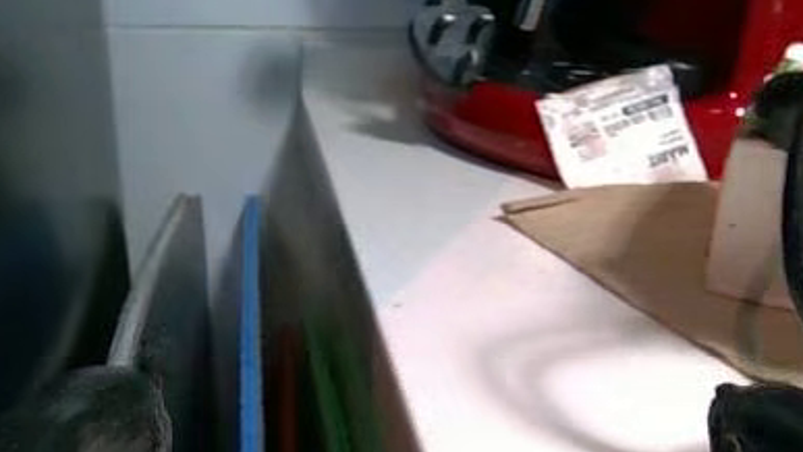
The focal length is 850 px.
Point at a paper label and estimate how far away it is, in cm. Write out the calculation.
Position in the image: (617, 131)
Opposite edges: (555, 157), (685, 120)
Span in pixels = √((685 − 555)² + (157 − 120)²) = 135 px
Physical span ≈ 7.1 cm
Depth = focal length × physical span / span in pixels = 850 × 7.1 / 135 = 44.7 cm
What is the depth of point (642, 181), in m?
0.423
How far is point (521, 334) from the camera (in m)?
0.276
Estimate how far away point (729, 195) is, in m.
0.290
